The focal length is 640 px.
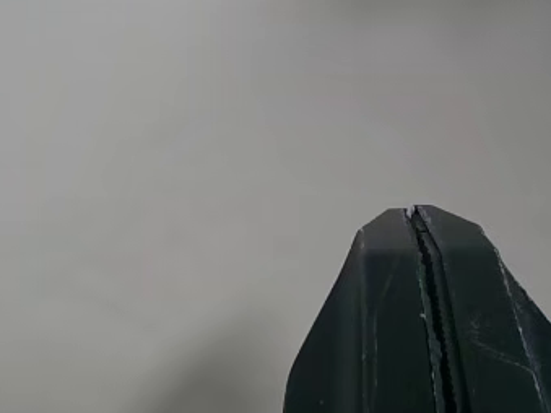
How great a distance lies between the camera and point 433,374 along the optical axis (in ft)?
0.202

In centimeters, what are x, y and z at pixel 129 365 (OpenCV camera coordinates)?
(-3.0, 3.3, 13.9)

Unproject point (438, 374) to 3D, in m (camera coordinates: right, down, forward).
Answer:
(0.016, 0.016, 0.062)

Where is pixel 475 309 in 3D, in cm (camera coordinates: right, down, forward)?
(2.1, 1.1, 6.7)

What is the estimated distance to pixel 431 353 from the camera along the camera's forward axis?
0.064 m

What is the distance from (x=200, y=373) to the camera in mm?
136

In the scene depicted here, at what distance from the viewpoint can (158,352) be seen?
14.1cm

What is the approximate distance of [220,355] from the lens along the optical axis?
5.50 inches

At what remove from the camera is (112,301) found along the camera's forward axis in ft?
0.506

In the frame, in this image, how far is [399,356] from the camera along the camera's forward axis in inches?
2.50

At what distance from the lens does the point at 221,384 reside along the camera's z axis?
134 millimetres

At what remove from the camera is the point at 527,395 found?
0.059 m
